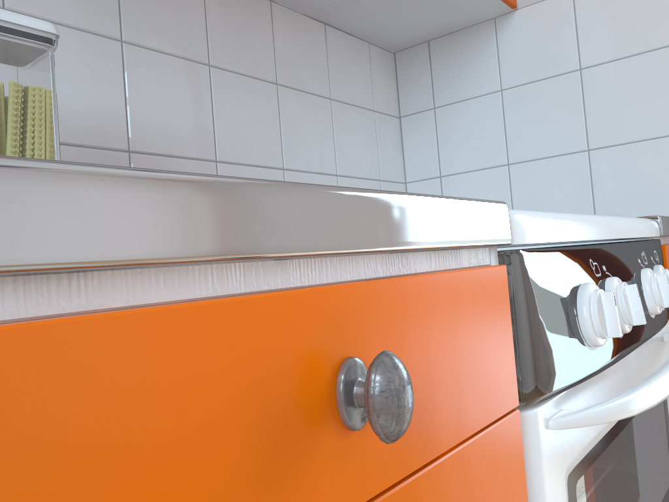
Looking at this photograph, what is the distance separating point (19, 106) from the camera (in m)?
0.62

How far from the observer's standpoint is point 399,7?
53.2 inches

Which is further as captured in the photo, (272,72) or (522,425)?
(272,72)

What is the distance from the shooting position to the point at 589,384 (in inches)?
21.9

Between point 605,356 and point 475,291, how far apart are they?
249 millimetres

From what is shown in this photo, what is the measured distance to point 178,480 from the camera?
0.64 feet

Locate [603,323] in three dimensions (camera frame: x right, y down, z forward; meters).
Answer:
(0.26, 0.07, 0.52)

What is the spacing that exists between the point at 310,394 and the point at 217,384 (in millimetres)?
52

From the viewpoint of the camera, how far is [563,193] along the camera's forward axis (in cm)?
135

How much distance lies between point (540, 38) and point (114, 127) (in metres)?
1.01

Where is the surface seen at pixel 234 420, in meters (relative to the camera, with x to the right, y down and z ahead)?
(-0.03, 0.07, 0.22)

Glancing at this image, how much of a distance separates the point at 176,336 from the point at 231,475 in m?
0.06

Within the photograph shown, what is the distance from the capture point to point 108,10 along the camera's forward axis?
0.95 metres

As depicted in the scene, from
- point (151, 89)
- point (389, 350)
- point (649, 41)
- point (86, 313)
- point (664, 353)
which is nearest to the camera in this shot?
point (86, 313)

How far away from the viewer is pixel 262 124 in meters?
1.21

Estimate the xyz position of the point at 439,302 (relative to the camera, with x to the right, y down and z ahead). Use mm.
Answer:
(72, 34, 343)

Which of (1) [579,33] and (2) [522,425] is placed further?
(1) [579,33]

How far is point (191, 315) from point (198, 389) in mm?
26

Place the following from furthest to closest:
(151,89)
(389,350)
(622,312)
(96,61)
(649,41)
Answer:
(649,41) > (151,89) > (96,61) > (622,312) > (389,350)

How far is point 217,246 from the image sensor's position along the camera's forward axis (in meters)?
0.22

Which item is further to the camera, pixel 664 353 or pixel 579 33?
pixel 579 33

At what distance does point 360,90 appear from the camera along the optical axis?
1497mm

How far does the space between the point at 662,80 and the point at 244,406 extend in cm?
132
